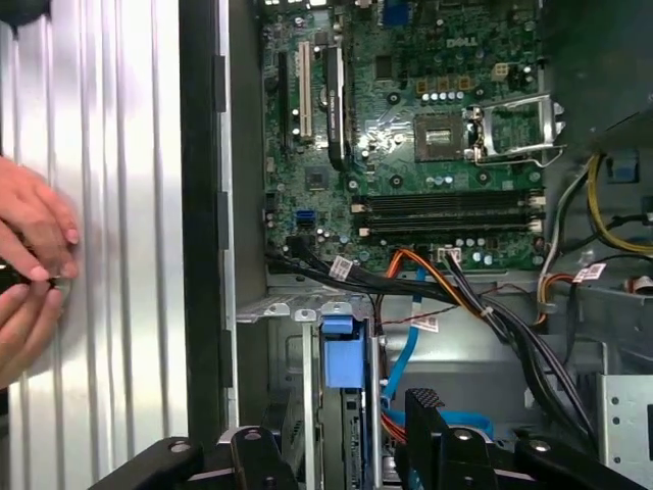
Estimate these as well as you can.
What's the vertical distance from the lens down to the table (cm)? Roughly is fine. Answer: It's 38cm up.
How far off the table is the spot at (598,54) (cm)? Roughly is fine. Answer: It's 9cm up.
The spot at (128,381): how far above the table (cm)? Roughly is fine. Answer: It's 0cm up.
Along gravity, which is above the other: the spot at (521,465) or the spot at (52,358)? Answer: The spot at (521,465) is higher.
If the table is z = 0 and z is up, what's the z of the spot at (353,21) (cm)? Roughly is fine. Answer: It's 2cm up.
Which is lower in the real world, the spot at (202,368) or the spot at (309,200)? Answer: The spot at (309,200) is lower.
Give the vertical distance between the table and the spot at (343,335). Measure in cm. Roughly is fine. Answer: It's 15cm up.
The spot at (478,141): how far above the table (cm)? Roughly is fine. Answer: Its height is 2cm.
